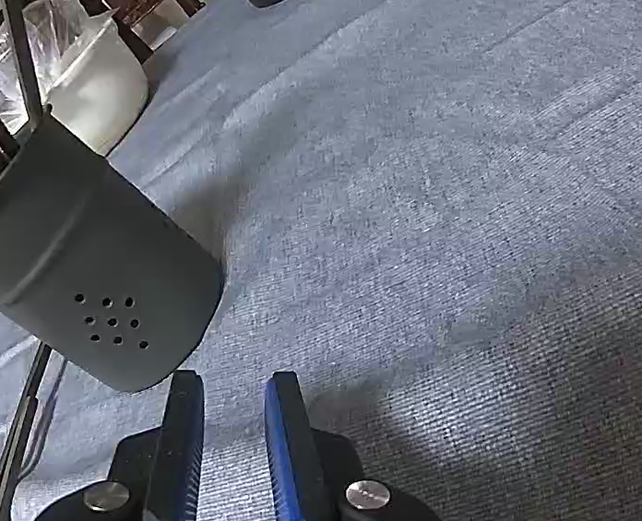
the point at [275, 87] or the point at [106, 414] nearer to camera Comparing the point at [275, 87] with the point at [106, 414], the nearer to the camera is the point at [106, 414].
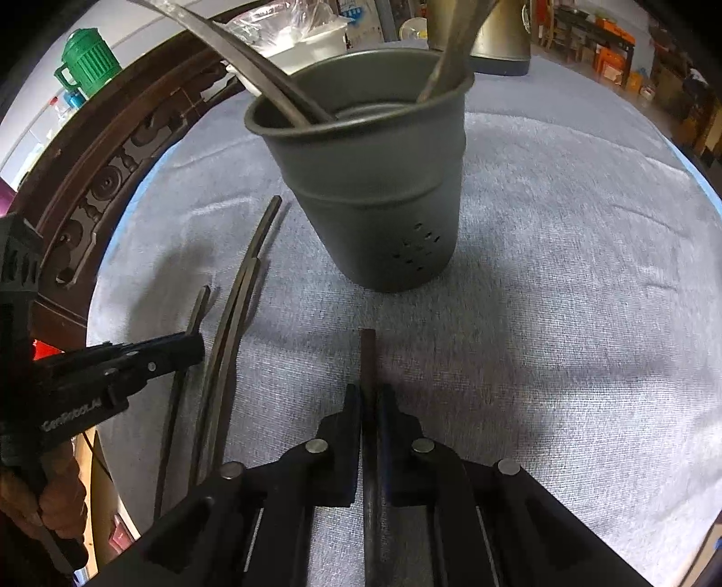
the point at [212, 106] or the point at [468, 444] nearer to camera Comparing the point at [212, 106] with the point at [468, 444], the nearer to the camera is the point at [468, 444].
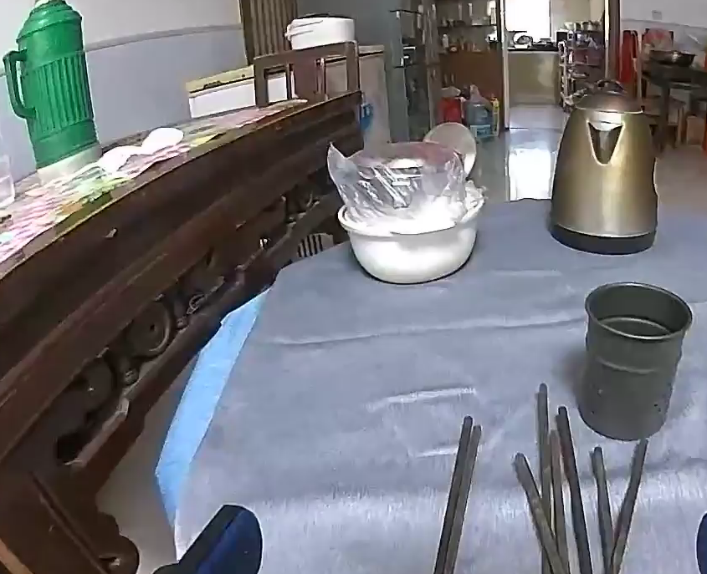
the point at [490, 228] or the point at [395, 316] nearer to camera Comparing the point at [490, 228] with the point at [395, 316], the nearer to the camera is the point at [395, 316].
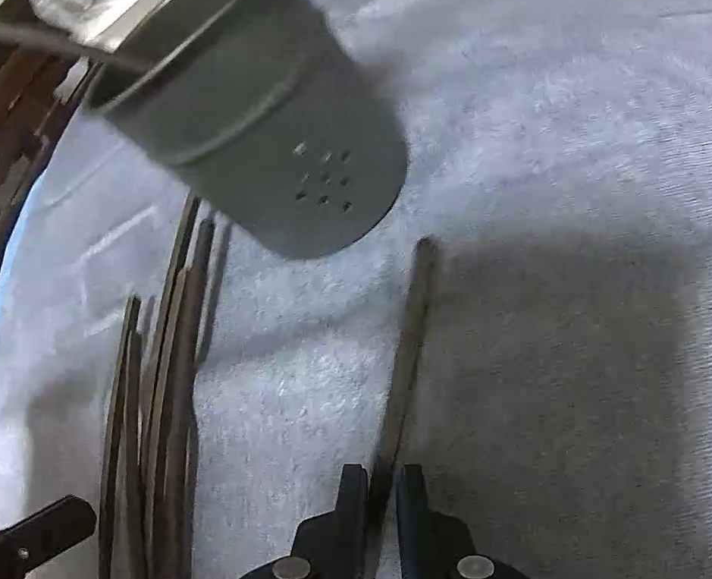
the point at [668, 139] or the point at [704, 268] nearer to camera Comparing the point at [668, 139] with the point at [704, 268], the nearer to the camera is the point at [704, 268].
